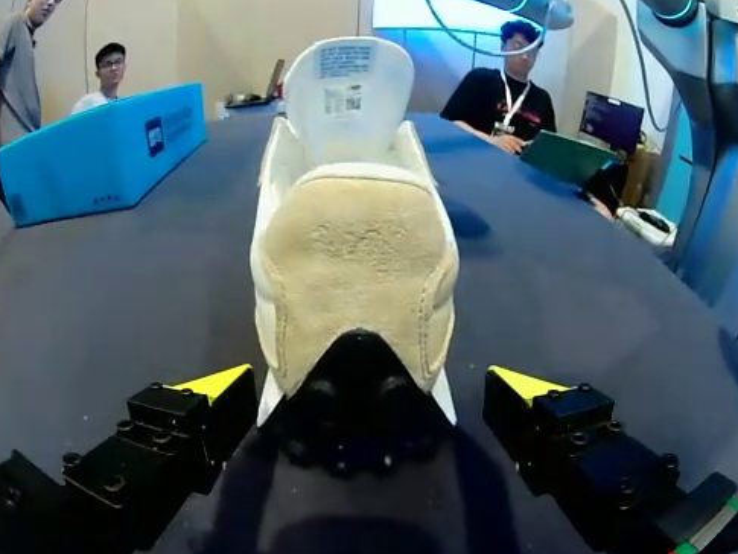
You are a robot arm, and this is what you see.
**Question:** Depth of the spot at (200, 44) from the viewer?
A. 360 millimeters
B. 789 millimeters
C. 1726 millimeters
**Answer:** C

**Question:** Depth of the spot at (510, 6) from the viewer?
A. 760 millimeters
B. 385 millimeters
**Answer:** B

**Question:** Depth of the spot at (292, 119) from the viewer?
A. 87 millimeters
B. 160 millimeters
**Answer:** B

